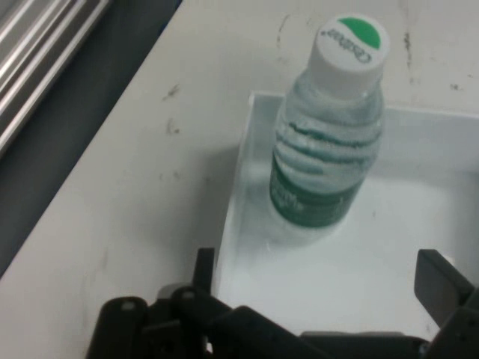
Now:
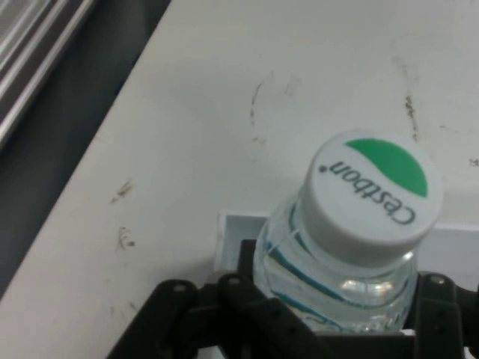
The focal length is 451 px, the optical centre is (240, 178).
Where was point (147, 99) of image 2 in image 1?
[192, 23]
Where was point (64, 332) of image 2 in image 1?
[126, 188]
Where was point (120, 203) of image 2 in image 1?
[169, 100]
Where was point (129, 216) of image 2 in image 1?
[176, 111]
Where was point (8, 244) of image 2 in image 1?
[72, 139]
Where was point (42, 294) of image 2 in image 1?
[109, 161]
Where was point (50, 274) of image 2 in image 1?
[115, 148]
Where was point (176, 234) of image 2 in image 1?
[212, 126]
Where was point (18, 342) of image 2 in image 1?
[91, 193]
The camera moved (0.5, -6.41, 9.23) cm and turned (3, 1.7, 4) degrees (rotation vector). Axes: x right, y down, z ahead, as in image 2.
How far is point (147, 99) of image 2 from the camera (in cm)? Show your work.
Same point in image 1: (192, 23)
Lens distortion: small
Without the rotation = (192, 23) rotated by (-3, -1.7, -4) degrees = (170, 53)
Parallax in y = 53 − 99 = -46 px
Pixels from centre = 53 − 178 = -125 px
Depth = (focal length × move down − pixels from centre × move ahead) / parallax = (451 × (-6.41) − (-125) × 9.23) / (-46) = (-2890.91 − (-1153.75)) / (-46) = -1737.16 / (-46) = 37.8 cm
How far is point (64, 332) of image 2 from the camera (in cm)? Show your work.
Same point in image 1: (126, 188)
Lens distortion: small
Without the rotation = (126, 188) rotated by (-3, -1.7, -4) degrees = (113, 220)
Parallax in y = 220 − 332 = -112 px
Pixels from centre = 220 − 178 = 42 px
Depth = (focal length × move down − pixels from centre × move ahead) / parallax = (451 × (-6.41) − 42 × 9.23) / (-112) = (-2890.91 − 387.66) / (-112) = -3278.57 / (-112) = 29.3 cm
